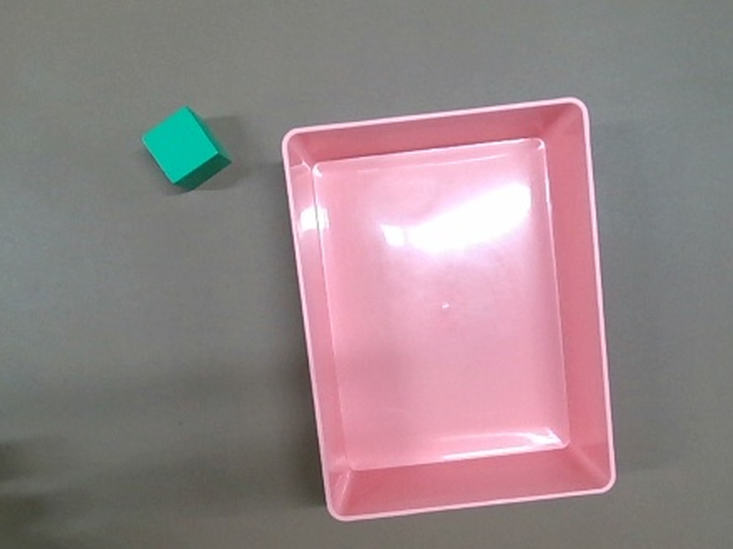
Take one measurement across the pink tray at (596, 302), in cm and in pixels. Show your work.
Physical span ~ 32.5 cm
Opposite edges: (433, 115), (476, 506)
Span in the image = sqrt((476 - 433)**2 + (506 - 115)**2) = 393 px
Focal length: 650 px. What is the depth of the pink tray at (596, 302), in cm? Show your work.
Distance = focal length * physical span / span in the image = 650 * 32.5 / 393 = 53.8 cm
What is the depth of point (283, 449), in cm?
62.7
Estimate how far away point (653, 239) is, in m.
0.599
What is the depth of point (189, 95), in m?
0.586
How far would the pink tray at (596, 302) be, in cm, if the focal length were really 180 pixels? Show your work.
Distance = focal length * physical span / span in the image = 180 * 32.5 / 393 = 14.9 cm
